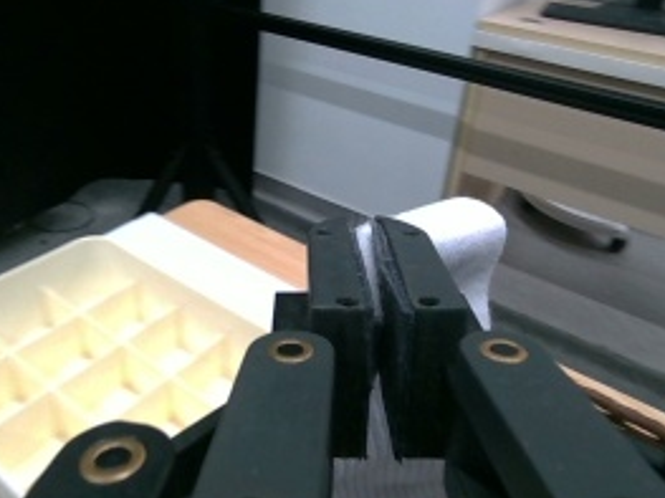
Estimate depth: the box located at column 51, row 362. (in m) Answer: 0.453 meters.
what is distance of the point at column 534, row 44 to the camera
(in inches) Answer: 51.1 inches.
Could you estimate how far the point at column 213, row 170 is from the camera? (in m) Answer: 1.708 meters.
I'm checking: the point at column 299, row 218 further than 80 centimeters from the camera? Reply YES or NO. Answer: YES.
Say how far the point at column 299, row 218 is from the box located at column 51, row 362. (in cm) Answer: 143.9 centimeters.
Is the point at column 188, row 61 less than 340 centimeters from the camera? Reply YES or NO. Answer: YES.
